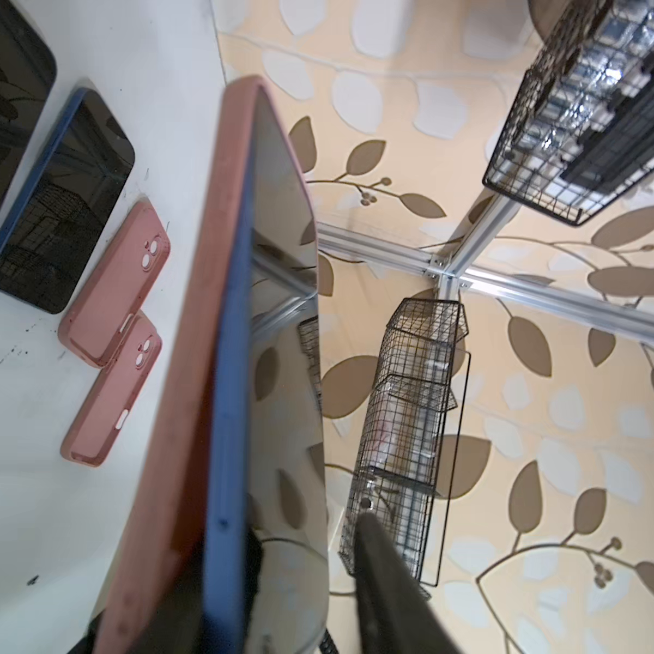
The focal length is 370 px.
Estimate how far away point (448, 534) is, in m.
0.578
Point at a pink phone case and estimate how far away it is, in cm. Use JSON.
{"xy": [116, 289], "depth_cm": 35.2}
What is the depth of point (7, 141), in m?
0.209
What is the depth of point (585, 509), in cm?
59.5
